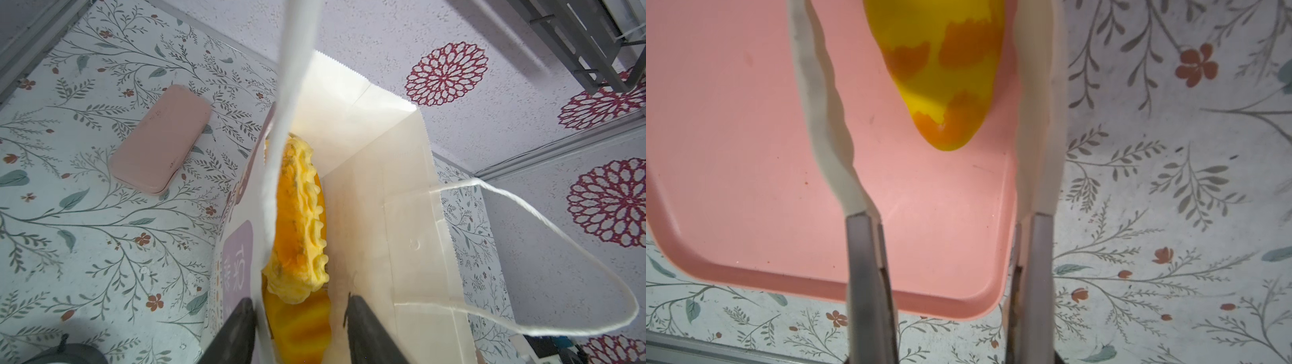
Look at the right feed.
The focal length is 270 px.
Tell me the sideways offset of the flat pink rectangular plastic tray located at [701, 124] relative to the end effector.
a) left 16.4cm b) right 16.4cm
a)
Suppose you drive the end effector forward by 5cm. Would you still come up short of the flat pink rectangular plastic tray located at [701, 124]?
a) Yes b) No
a)
